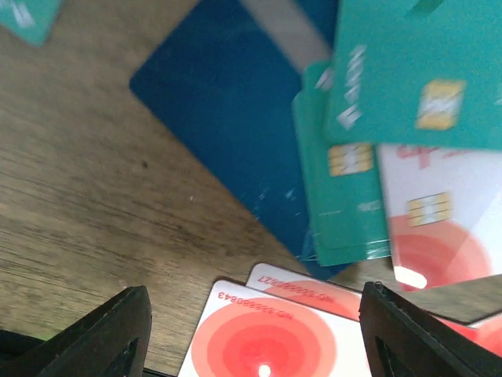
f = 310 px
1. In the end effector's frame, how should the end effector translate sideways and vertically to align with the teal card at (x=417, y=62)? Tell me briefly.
Move the gripper 0.04 meters right and 0.07 meters up.
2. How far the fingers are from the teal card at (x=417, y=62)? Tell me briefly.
0.08 meters away.
